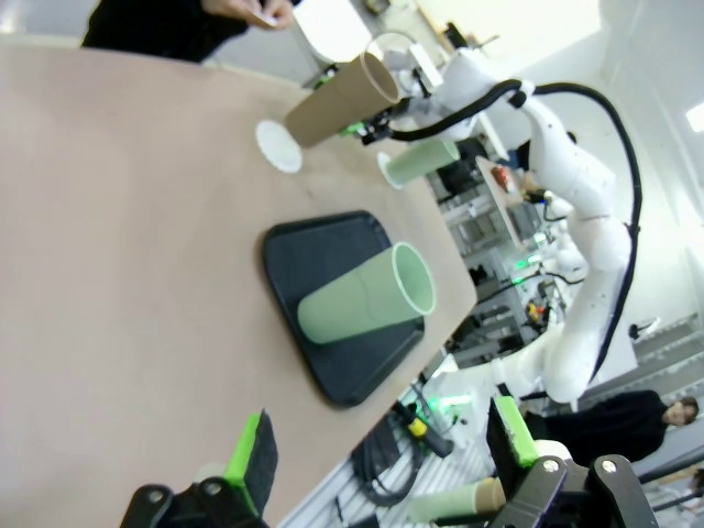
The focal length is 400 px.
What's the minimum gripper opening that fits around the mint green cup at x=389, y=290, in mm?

73 mm

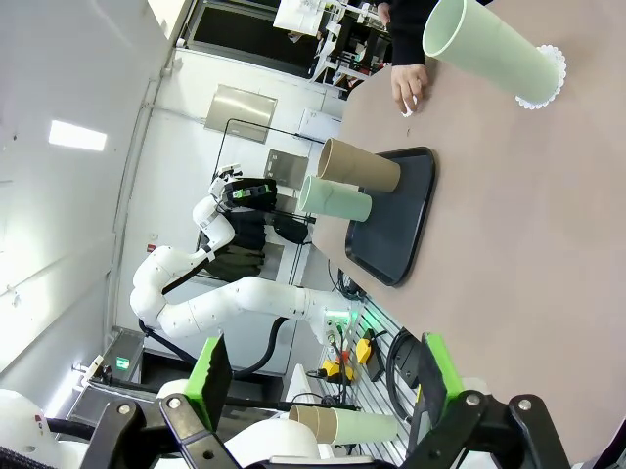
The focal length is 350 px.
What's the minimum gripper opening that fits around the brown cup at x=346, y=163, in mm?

71 mm

